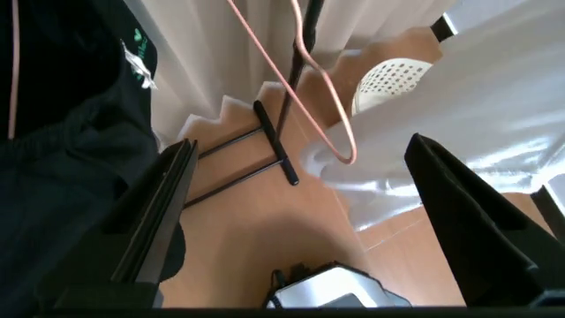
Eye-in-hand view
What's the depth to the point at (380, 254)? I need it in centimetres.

approx. 119.7 centimetres

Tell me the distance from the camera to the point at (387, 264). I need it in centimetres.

approx. 118.9 centimetres

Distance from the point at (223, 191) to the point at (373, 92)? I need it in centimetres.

approx. 77.4 centimetres

